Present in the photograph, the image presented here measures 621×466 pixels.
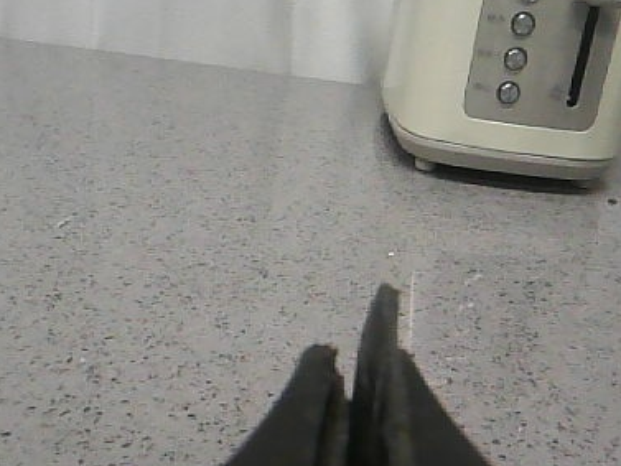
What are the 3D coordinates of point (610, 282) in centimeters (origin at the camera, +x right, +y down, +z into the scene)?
(14.8, 2.4, 39.1)

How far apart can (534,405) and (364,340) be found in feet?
0.59

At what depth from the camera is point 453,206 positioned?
18.56 inches

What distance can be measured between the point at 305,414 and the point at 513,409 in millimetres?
205

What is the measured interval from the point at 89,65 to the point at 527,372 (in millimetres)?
522

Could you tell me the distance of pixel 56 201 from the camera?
0.42 m

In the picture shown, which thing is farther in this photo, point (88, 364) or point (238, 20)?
point (238, 20)

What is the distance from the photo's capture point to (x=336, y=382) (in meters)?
0.11

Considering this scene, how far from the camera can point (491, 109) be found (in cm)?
48.6

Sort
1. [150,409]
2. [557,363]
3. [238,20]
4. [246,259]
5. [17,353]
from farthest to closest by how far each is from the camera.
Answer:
[238,20], [246,259], [557,363], [17,353], [150,409]

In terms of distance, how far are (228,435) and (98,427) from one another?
0.04 metres

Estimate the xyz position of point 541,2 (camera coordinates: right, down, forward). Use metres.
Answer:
(0.133, -0.133, 0.460)

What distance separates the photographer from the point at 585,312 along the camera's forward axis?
0.36 m

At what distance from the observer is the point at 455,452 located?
0.08 meters

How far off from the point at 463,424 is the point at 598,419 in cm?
5.1

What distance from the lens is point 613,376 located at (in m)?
0.31

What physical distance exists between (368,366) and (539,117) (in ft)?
1.32

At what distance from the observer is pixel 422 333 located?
1.071 feet

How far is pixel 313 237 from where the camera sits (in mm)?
407

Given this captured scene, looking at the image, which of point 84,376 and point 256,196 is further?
point 256,196

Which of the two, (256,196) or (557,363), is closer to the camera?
(557,363)

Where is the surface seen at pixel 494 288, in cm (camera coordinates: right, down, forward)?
(8.6, 2.6, 37.2)

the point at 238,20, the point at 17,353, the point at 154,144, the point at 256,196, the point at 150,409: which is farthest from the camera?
the point at 238,20
